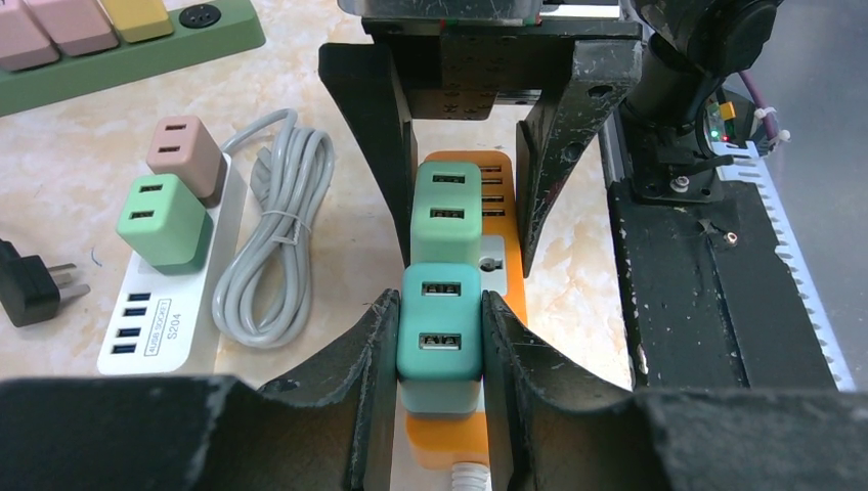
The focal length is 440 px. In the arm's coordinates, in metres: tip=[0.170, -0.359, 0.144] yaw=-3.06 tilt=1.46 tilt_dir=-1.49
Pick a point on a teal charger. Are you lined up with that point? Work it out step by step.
Teal charger: pixel (441, 296)
Going straight down, the gripper lands at: (441, 302)
Error right in the picture ≈ 0.001 m
Error up in the picture ≈ -0.003 m
Picture right, in the arm's axes = (cos(yaw), sin(yaw)) = (cos(-3.06), sin(-3.06)) = (-0.997, -0.082)
Picture up, in the arm's axes = (-sin(yaw), cos(yaw)) = (0.082, -0.997)
Move = error right × picture right + error up × picture up = 0.001 × (-0.997, -0.082) + (-0.003) × (0.082, -0.997) = (-0.001, 0.003) m
Target = tip + move = (0.170, -0.359) + (-0.001, 0.003) = (0.169, -0.356) m
Length of the move = √((-0.001)² + 0.003²) = 0.003 m
Lined up (within 0.02 m)? 0.003 < 0.02, so yes
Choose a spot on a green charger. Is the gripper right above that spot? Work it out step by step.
Green charger: pixel (447, 198)
Going straight down, the gripper lands at: (441, 302)
Error right in the picture ≈ 0.003 m
Error up in the picture ≈ 0.038 m
Picture right, in the arm's axes = (cos(yaw), sin(yaw)) = (cos(-3.06), sin(-3.06)) = (-0.997, -0.082)
Picture up, in the arm's axes = (-sin(yaw), cos(yaw)) = (0.082, -0.997)
Move = error right × picture right + error up × picture up = 0.003 × (-0.997, -0.082) + 0.038 × (0.082, -0.997) = (0.000, -0.038) m
Target = tip + move = (0.170, -0.359) + (0.000, -0.038) = (0.170, -0.397) m
Length of the move = √(0.000² + (-0.038)²) = 0.038 m
Lined up (within 0.02 m)? 0.038 ≥ 0.02, so no
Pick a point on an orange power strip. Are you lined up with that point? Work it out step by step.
Orange power strip: pixel (447, 440)
Going straight down, the gripper lands at: (441, 302)
Error right in the picture ≈ 0.002 m
Error up in the picture ≈ -0.036 m
Picture right, in the arm's axes = (cos(yaw), sin(yaw)) = (cos(-3.06), sin(-3.06)) = (-0.997, -0.082)
Picture up, in the arm's axes = (-sin(yaw), cos(yaw)) = (0.082, -0.997)
Move = error right × picture right + error up × picture up = 0.002 × (-0.997, -0.082) + (-0.036) × (0.082, -0.997) = (-0.005, 0.036) m
Target = tip + move = (0.170, -0.359) + (-0.005, 0.036) = (0.165, -0.323) m
Length of the move = √((-0.005)² + 0.036²) = 0.036 m
Lined up (within 0.02 m)? 0.036 ≥ 0.02, so no
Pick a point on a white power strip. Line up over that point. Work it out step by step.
White power strip: pixel (161, 340)
Going straight down, the gripper lands at: (441, 302)
Error right in the picture ≈ -0.156 m
Error up in the picture ≈ 0.024 m, after correcting for the viewing angle (in raw pixels, the point is below the landing spot)
Picture right, in the arm's axes = (cos(yaw), sin(yaw)) = (cos(-3.06), sin(-3.06)) = (-0.997, -0.082)
Picture up, in the arm's axes = (-sin(yaw), cos(yaw)) = (0.082, -0.997)
Move = error right × picture right + error up × picture up = -0.156 × (-0.997, -0.082) + 0.024 × (0.082, -0.997) = (0.158, -0.011) m
Target = tip + move = (0.170, -0.359) + (0.158, -0.011) = (0.328, -0.370) m
Length of the move = √(0.158² + (-0.011)²) = 0.158 m
Lined up already (within 0.02 m)? 0.158 ≥ 0.02, so no
